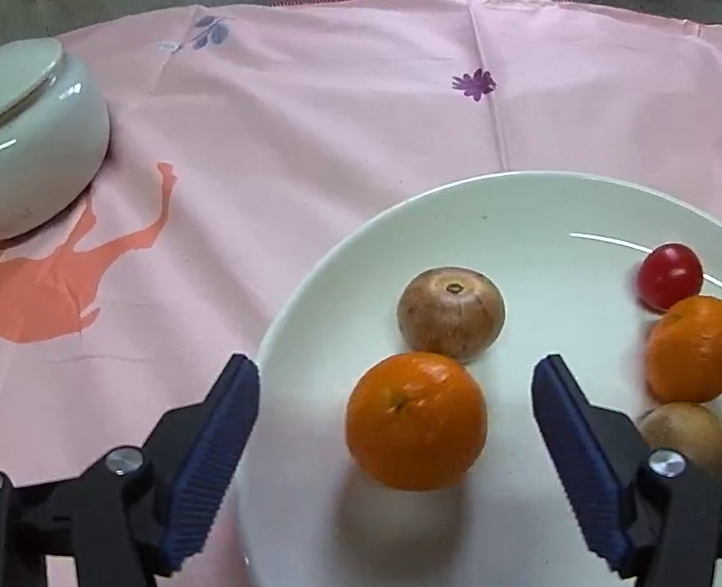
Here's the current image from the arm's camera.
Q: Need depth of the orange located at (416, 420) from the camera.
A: Close to 0.148 m.
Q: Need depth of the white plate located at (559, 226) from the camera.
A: Close to 0.225 m.
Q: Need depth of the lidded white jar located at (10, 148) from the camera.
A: Close to 0.217 m.
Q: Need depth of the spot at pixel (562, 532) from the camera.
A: Close to 0.156 m.
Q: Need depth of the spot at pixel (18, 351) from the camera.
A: Close to 0.208 m.
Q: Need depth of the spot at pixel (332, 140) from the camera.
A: Close to 0.282 m.
